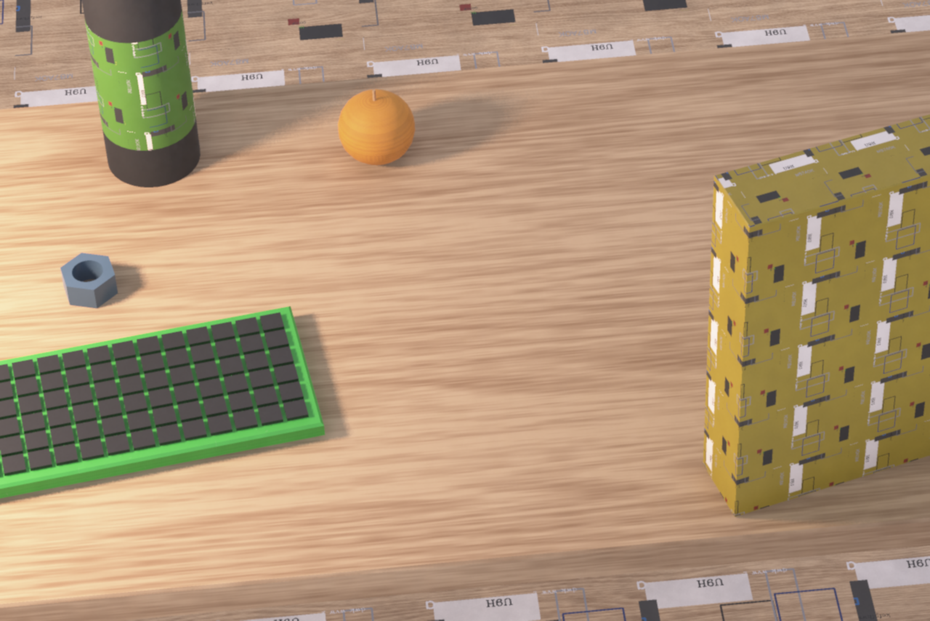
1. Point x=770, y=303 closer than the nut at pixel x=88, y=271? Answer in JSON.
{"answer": true}
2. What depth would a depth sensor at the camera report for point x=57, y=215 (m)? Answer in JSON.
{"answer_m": 2.30}
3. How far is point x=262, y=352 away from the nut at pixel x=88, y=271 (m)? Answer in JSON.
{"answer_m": 0.17}
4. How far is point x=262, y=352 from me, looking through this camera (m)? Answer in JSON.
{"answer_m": 2.16}
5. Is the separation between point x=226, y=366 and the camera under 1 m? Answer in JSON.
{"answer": false}
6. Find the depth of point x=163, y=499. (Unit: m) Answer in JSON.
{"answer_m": 2.08}
